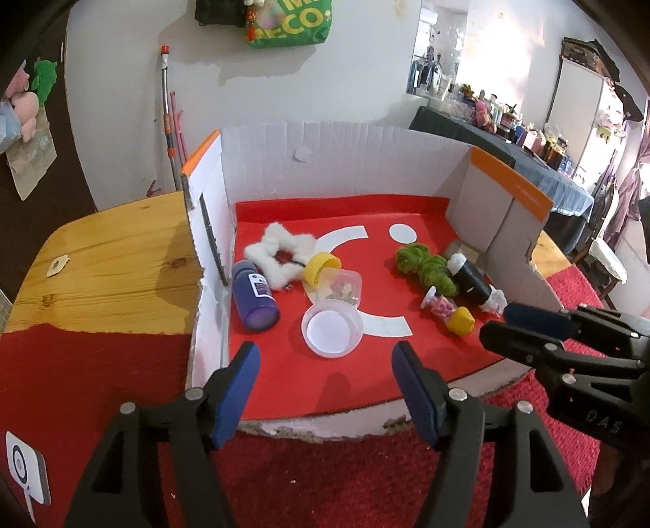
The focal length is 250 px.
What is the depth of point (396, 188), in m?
0.262
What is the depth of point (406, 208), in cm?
28.1
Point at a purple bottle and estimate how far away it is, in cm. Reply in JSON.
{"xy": [256, 305], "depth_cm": 15.7}
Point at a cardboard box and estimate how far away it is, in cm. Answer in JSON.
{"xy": [497, 211], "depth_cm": 21.2}
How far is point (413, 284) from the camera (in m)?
0.218
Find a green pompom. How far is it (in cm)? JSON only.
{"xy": [411, 255], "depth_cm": 21.3}
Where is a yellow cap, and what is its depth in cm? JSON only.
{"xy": [323, 259], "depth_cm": 19.1}
